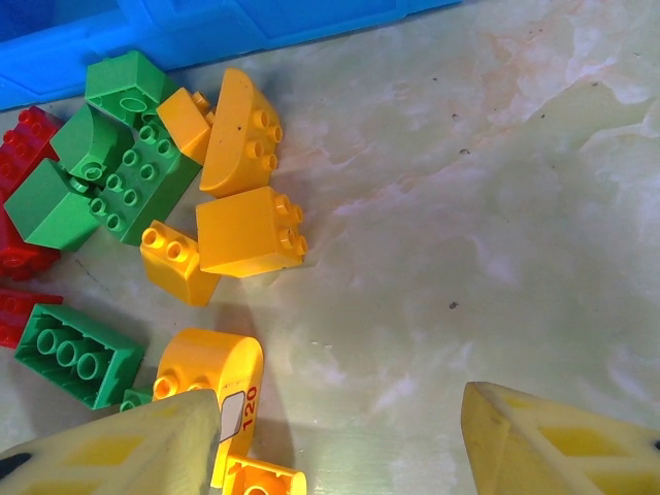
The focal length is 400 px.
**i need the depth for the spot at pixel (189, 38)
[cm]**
19.5 centimeters

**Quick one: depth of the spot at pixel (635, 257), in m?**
0.160 meters

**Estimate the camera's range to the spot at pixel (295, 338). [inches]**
7.7 inches

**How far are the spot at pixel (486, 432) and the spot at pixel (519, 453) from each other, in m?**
0.014 meters

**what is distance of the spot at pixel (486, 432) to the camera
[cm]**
8.0 centimeters

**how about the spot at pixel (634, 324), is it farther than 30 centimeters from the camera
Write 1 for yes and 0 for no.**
0

